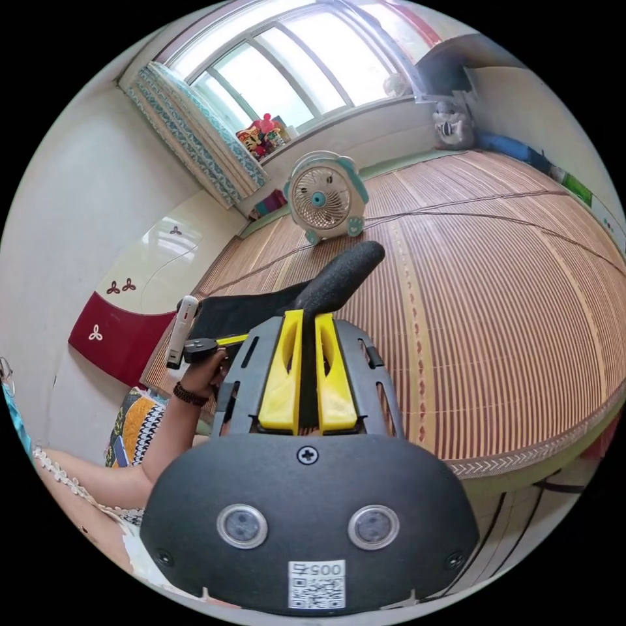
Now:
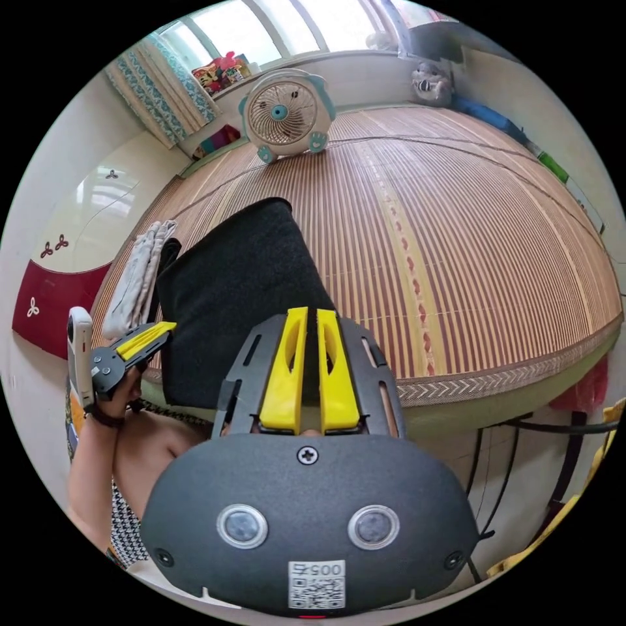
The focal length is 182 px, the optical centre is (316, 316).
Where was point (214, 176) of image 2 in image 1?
[269, 245]
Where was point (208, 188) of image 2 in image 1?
[265, 259]
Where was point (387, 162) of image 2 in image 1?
[414, 244]
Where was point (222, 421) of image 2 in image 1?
on the gripper
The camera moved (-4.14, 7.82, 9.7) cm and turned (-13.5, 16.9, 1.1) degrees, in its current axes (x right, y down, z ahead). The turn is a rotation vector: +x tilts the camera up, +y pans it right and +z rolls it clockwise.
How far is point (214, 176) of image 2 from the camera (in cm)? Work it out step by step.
Same point in image 1: (269, 245)
Lens distortion: too large to triangulate
Estimated depth: about 68.5 cm
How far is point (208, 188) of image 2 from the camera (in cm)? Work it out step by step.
Same point in image 1: (265, 259)
Lens distortion: too large to triangulate
Estimated depth: about 61.7 cm
